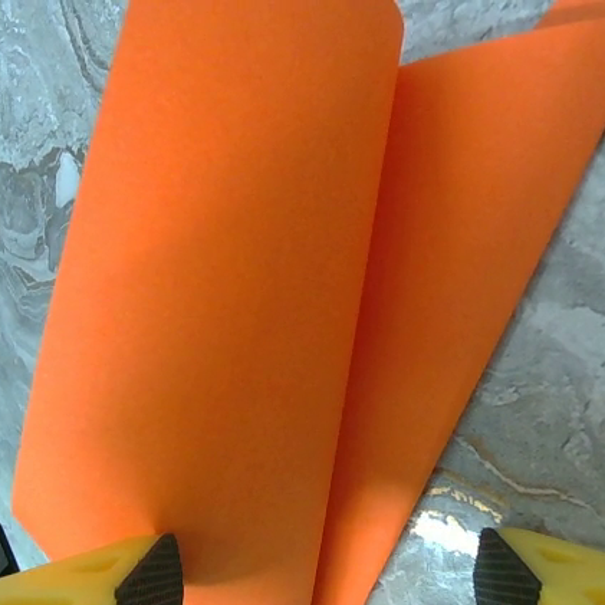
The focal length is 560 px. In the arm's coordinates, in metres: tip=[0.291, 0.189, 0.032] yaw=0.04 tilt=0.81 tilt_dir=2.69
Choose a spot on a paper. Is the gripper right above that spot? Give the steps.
Paper: pixel (207, 370)
Where the gripper would land: (390, 525)
Gap right in the picture ≈ -0.011 m
Gap up in the picture ≈ 0.032 m
Picture right, in the arm's axes = (cos(yaw), sin(yaw)) = (cos(0.04), sin(0.04)) = (0.999, 0.040)
Picture up, in the arm's axes = (-sin(yaw), cos(yaw)) = (-0.040, 0.999)
Move = gap right × picture right + gap up × picture up = -0.011 × (0.999, 0.040) + 0.032 × (-0.040, 0.999) = (-0.012, 0.032) m
New position = tip + move = (0.291, 0.189) + (-0.012, 0.032) = (0.279, 0.221) m
Length of the move = √((-0.012)² + 0.032²) = 0.034 m
Lined up (within 0.02 m)? 0.034 ≥ 0.02, so no
